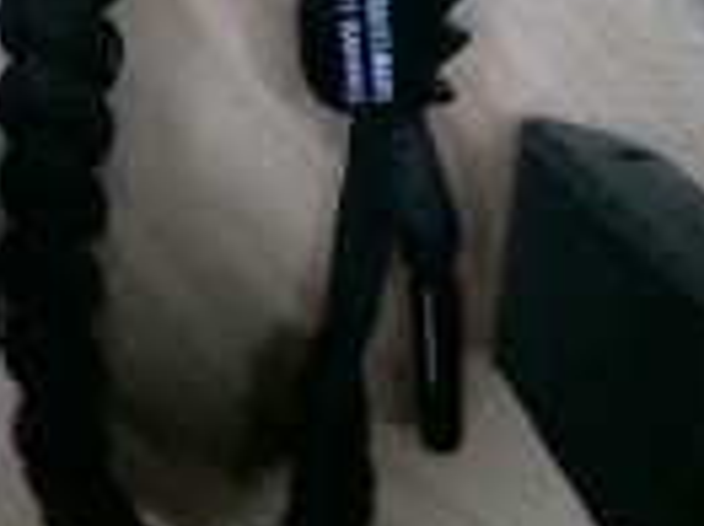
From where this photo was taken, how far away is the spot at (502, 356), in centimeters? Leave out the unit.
10.2

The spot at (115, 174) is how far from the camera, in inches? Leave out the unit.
4.1

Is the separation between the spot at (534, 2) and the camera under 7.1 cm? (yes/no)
No.

